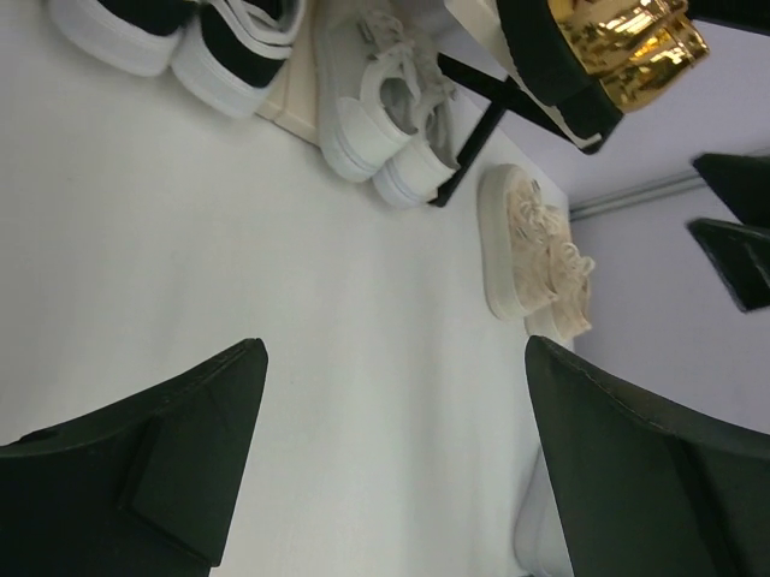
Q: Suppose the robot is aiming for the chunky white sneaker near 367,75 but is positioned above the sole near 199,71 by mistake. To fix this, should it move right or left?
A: right
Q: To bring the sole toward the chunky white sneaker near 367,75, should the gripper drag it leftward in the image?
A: no
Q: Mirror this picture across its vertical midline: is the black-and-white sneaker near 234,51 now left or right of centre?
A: right
